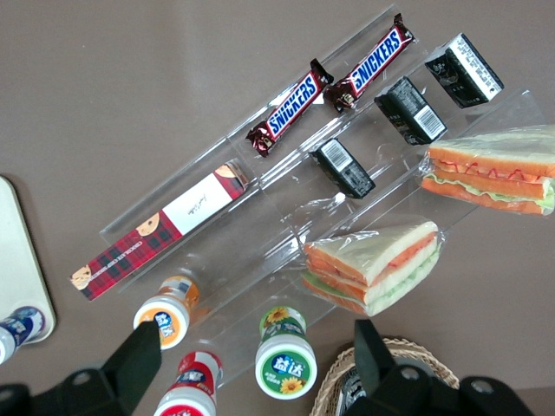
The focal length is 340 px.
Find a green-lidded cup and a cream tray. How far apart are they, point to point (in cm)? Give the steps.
Green-lidded cup: at (286, 365), depth ≈ 29.2 cm
Cream tray: at (16, 251), depth ≈ 50.2 cm
Offset in the image plane ≈ 41.3 cm
Depth offset = 50.2 - 29.2 = 21.0 cm
Straight-line distance = √(offset in the image plane² + depth offset²) = √(41.3² + 21.0²) = 46.3 cm
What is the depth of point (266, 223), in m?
0.502
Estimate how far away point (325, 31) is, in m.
0.469
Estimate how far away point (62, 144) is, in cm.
48.2
